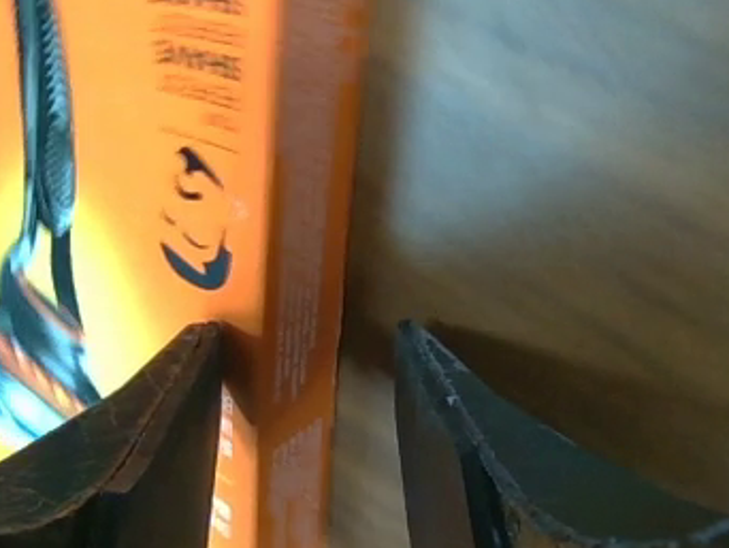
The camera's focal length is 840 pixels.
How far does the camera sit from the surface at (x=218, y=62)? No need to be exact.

0.13 metres from the camera.

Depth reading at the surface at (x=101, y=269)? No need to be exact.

Looks like 0.16 metres.

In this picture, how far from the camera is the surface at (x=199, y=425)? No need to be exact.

Around 0.12 metres.

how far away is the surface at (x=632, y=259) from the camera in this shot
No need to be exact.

Its depth is about 0.13 metres.

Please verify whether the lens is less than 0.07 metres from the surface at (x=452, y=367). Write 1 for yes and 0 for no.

0

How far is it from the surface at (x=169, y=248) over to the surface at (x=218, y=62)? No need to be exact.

About 0.04 metres apart.

